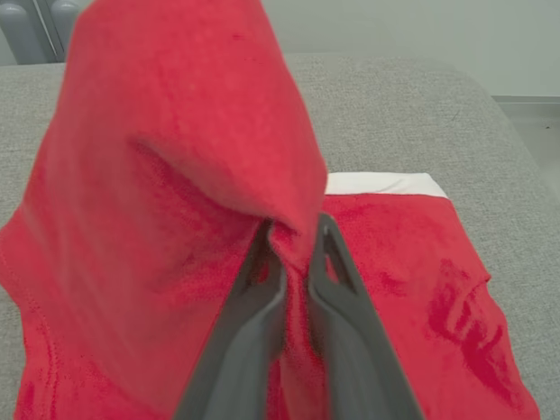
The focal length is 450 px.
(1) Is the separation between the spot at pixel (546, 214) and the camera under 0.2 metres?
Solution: no
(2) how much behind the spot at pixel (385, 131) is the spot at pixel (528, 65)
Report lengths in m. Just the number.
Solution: 0.445
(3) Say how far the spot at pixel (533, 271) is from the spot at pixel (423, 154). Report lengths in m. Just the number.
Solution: 0.110
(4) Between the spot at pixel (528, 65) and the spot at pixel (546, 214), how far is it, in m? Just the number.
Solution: 0.602
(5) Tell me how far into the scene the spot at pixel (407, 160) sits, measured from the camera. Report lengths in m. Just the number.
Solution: 0.333
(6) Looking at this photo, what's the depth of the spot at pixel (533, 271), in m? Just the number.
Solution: 0.290
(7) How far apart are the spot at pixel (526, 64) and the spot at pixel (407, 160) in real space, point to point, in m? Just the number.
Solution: 0.621
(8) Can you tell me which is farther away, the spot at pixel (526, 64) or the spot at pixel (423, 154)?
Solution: spot at pixel (526, 64)
